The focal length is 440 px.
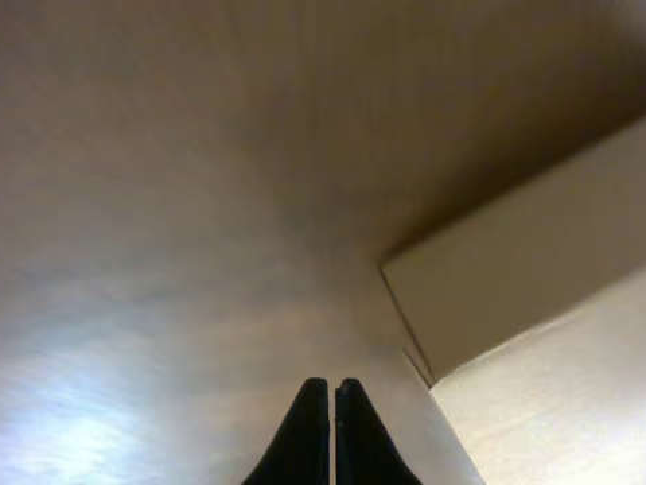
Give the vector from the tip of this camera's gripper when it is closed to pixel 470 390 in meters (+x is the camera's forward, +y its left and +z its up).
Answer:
(0.044, -0.045, -0.014)

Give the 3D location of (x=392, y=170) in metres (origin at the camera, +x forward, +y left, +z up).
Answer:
(0.218, -0.035, 0.036)

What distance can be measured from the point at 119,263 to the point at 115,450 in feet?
0.396

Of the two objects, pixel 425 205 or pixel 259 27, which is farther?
pixel 425 205

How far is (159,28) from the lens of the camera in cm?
19.1

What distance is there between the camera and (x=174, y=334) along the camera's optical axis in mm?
240

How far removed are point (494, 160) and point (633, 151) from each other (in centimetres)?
6.1

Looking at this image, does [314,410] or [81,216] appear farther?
[81,216]

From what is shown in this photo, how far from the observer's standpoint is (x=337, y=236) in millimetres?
228

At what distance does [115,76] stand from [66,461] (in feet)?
0.728

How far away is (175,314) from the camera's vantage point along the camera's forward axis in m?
0.236

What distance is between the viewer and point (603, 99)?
214 millimetres

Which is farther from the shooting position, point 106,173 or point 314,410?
point 106,173

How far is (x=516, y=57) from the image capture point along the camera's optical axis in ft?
0.670

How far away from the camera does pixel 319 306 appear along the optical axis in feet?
0.787

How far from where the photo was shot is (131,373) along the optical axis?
24.6 cm

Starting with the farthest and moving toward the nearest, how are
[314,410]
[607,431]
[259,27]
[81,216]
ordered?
[81,216], [259,27], [607,431], [314,410]

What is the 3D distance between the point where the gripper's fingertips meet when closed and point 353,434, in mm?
27

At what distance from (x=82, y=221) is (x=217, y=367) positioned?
4.09 inches

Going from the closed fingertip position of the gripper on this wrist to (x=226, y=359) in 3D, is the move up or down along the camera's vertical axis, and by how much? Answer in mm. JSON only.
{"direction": "down", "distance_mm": 31}

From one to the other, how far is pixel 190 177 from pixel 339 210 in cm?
7.5

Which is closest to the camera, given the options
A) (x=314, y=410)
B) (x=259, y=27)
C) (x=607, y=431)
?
(x=314, y=410)

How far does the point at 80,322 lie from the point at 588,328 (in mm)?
235

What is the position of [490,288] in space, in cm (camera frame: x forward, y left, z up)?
(16.4, -6.4, -1.8)

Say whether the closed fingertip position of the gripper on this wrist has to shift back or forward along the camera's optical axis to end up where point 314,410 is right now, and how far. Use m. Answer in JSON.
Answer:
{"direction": "back", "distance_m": 0.018}

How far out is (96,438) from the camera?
0.847 feet

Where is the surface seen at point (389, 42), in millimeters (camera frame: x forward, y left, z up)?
(199, -31, 92)
